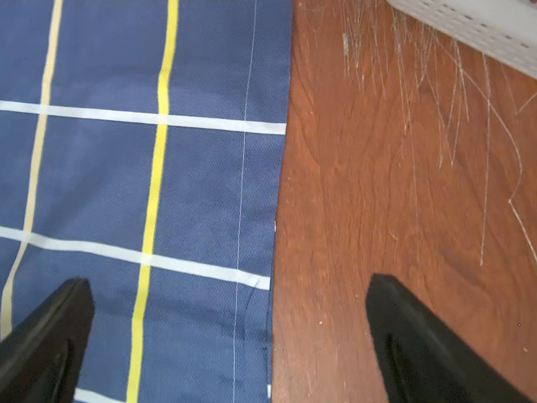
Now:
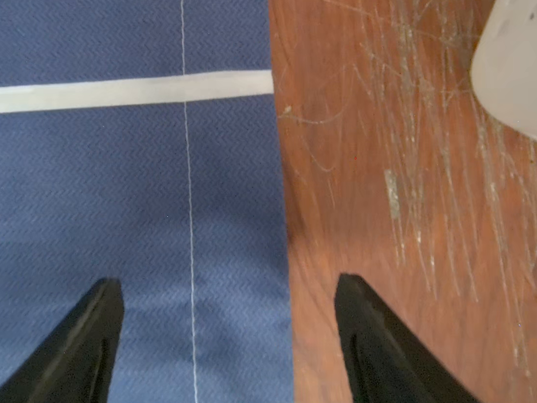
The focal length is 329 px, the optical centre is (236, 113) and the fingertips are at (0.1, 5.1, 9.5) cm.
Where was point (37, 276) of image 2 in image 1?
[191, 58]
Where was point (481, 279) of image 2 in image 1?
[388, 88]
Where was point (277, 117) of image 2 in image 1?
[294, 5]
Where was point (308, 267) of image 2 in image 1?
[301, 70]
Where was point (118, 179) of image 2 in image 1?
[226, 24]
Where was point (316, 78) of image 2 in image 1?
out of view
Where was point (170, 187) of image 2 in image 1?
[246, 28]
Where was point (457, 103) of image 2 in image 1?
[382, 6]
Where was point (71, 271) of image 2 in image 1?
[204, 58]
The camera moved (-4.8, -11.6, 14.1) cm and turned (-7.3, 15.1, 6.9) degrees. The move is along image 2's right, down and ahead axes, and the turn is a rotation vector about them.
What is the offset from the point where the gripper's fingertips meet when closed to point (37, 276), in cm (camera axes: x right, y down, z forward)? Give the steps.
Same point in image 1: (191, 58)
Lens distortion: small, but non-square pixels can throw off triangulation
Depth ≈ 10.7 cm
Right of the camera ≈ -6.5 cm
Down from the camera ≈ 5.0 cm
Offset = (right, down, depth) - fingertips = (-6.5, 5.0, 10.7) - (0.1, 5.1, 9.5) = (-6.6, -0.1, 1.2) cm
Is that point where the fingertips would close? no
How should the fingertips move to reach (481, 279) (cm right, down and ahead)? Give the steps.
Same point in image 1: (388, 88)
Lens distortion: small
With the camera's turn undone = (388, 88) rotated by (7.3, -15.1, -6.9) degrees = (288, 37)
Parallax in y = 37 - 279 = -242 px
Pixels from centre = 37 - 113 = -76 px
Depth = (focal length × move down - pixels from centre × move ahead) / parallax = (329 × (-11.6) - (-76) × 14.1) / (-242) = (-3816.4 - (-1071.6)) / (-242) = -2744.8 / (-242) = 11.3 cm
Right of the camera ≈ 8.4 cm
Down from the camera ≈ 5.4 cm
Offset = (right, down, depth) - fingertips = (8.4, 5.4, 11.3) - (0.1, 5.1, 9.5) = (8.3, 0.3, 1.8) cm
Is that point where the fingertips would close? no
